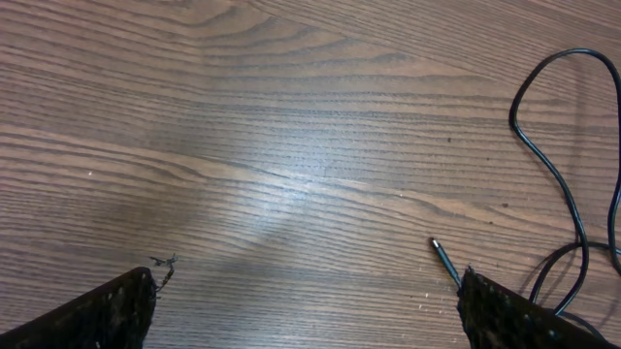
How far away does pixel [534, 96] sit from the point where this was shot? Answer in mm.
310 millimeters
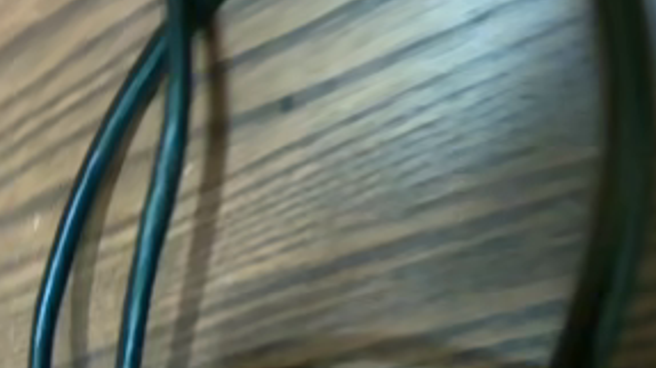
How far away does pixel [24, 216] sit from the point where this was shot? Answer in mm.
157 millimeters
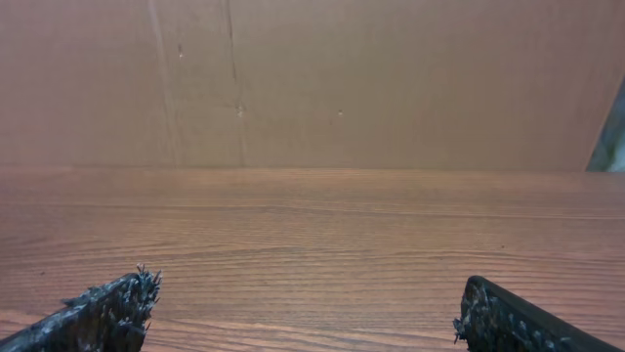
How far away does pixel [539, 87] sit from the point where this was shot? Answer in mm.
543 millimeters
